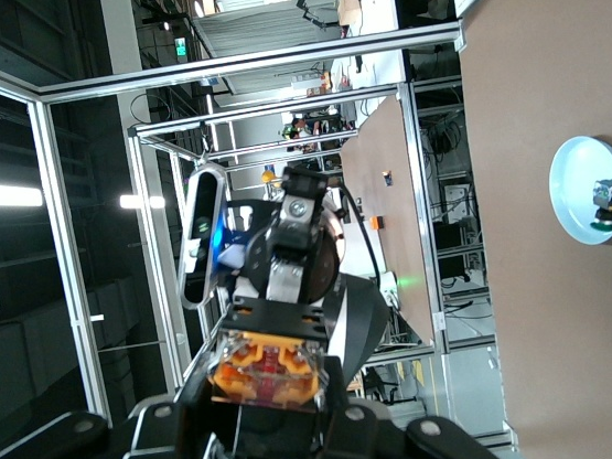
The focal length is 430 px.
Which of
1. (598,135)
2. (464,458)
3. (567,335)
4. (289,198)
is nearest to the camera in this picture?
(464,458)

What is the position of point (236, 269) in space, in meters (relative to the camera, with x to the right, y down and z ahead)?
(-0.051, 0.029, 0.312)

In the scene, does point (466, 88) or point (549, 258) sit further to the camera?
point (466, 88)

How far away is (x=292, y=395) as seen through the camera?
13.7 centimetres

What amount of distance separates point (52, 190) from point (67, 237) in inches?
5.36

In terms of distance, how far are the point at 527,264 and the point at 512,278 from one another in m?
0.10

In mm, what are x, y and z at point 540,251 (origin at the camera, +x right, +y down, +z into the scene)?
(509, 46, 927)

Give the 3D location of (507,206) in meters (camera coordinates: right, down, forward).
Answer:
(0.491, -0.055, 1.042)

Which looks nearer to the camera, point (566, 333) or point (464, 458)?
point (464, 458)

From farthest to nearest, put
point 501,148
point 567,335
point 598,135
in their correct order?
1. point 501,148
2. point 567,335
3. point 598,135

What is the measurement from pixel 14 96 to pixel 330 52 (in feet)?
2.74

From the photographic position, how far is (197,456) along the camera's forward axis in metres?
0.13

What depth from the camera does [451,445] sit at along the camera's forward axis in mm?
103

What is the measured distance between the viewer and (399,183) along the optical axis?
2080 millimetres

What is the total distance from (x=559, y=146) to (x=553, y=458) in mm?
732

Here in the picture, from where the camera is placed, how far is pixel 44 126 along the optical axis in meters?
1.14

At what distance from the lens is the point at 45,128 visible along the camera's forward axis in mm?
1144

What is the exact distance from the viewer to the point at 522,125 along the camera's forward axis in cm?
91.8

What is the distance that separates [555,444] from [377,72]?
5.869 ft

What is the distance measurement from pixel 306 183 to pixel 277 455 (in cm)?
17.0

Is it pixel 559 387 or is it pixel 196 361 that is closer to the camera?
pixel 196 361

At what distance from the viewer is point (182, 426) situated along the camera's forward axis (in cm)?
11.3

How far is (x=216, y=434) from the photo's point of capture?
0.14 m
